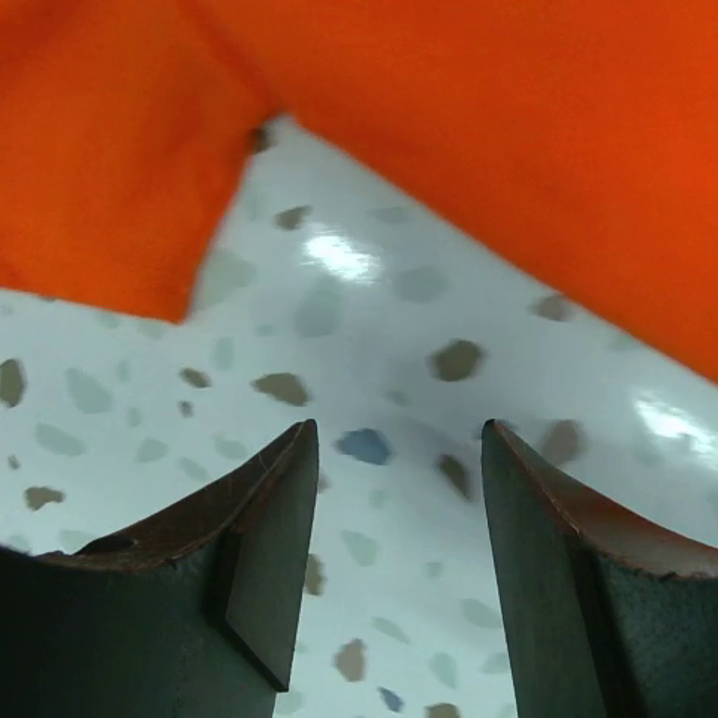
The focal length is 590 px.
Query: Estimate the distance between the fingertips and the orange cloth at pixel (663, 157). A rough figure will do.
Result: Approximately 0.09 m
